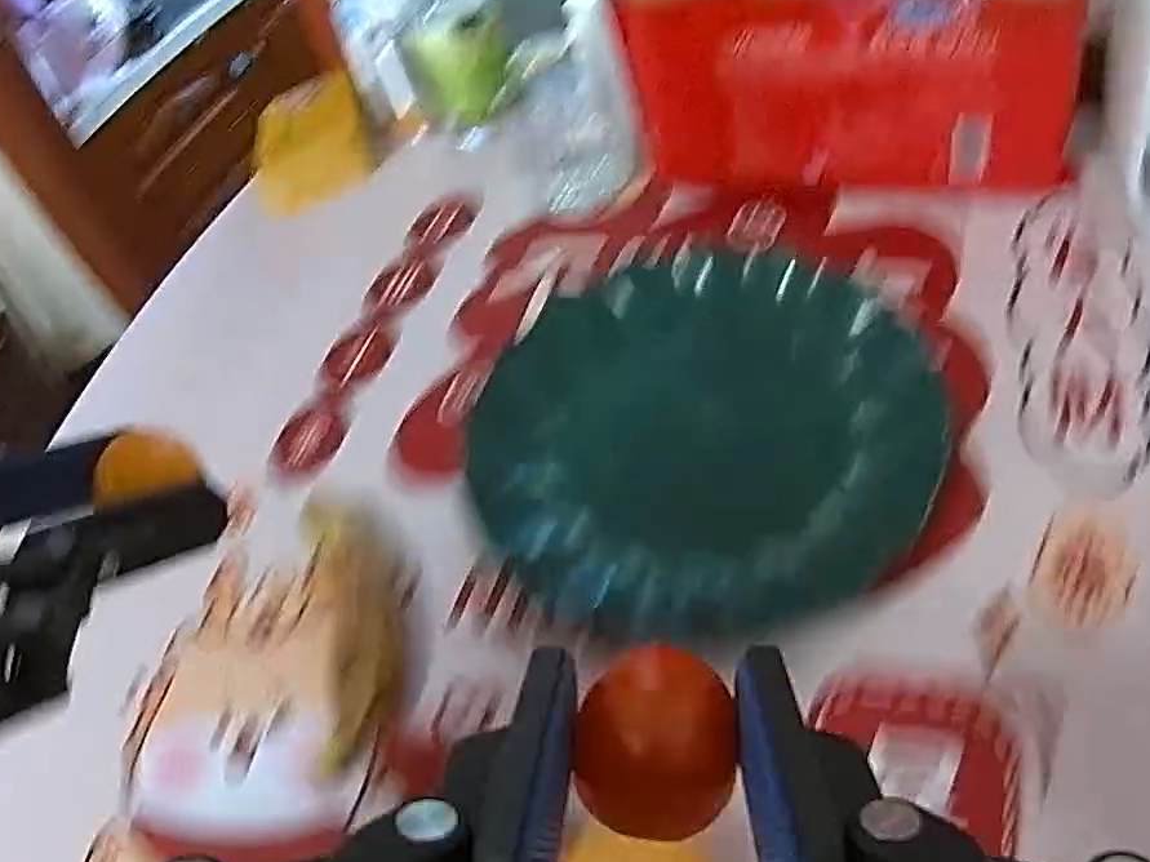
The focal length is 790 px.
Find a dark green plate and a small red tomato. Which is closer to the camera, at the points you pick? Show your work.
Dark green plate: at (711, 440), depth ≈ 39.5 cm
Small red tomato: at (653, 732), depth ≈ 10.9 cm
Depths: 10.9 < 39.5
Closer to the camera: small red tomato
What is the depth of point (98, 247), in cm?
112.2
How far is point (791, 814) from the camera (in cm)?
7.7
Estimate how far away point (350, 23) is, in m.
0.625
